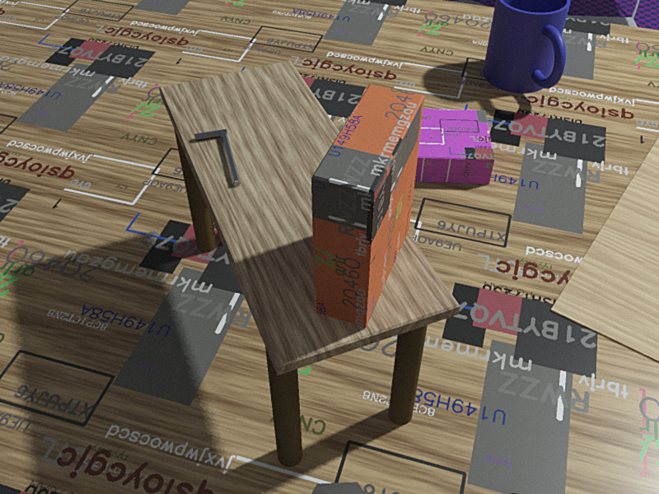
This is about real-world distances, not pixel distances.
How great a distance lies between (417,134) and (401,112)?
0.067 feet

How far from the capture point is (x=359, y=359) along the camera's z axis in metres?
0.458

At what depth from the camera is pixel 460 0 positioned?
2347 millimetres

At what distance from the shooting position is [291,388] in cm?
34.7

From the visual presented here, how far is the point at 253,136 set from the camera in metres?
0.414

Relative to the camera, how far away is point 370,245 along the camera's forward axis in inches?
10.83

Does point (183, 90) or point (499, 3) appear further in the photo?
point (499, 3)

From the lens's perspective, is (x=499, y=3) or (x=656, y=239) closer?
(x=656, y=239)

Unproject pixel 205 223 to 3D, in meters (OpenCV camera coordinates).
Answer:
(-0.091, -0.017, 0.505)

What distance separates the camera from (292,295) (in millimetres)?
327

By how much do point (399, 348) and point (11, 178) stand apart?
0.391m

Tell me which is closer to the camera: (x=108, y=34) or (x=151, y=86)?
(x=151, y=86)

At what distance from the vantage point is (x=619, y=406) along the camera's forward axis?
434 mm

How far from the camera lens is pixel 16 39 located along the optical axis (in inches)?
29.37

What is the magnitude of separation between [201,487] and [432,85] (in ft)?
1.480

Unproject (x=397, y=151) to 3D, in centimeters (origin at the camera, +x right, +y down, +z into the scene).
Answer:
(2.7, -3.8, 27.4)

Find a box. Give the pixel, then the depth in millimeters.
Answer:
(455, 147), 572 millimeters

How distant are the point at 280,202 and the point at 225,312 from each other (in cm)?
14.1
